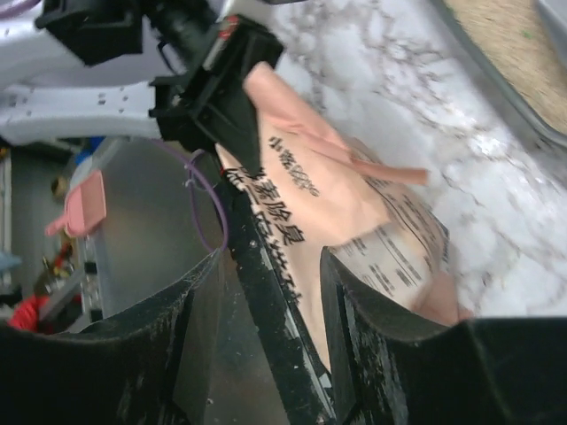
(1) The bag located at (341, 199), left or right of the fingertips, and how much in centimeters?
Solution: right 5.4
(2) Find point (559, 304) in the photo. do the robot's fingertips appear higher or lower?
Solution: higher
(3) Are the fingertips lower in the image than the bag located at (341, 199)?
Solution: yes
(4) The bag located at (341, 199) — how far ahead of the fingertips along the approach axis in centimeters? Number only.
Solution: 11.6
